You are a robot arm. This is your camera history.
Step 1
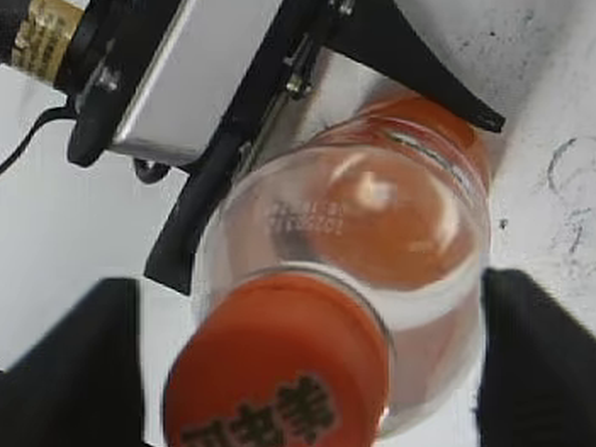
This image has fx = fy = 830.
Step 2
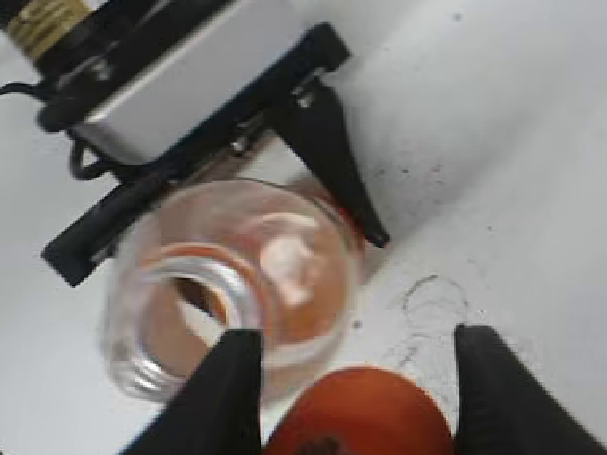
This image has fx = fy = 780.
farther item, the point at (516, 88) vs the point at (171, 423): point at (516, 88)
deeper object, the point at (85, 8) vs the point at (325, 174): point at (325, 174)
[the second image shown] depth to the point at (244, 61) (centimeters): 23.6
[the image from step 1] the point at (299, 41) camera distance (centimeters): 27.3
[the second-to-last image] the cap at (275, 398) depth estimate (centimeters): 10.5
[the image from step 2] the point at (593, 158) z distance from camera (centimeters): 35.4
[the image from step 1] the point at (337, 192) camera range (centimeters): 14.8
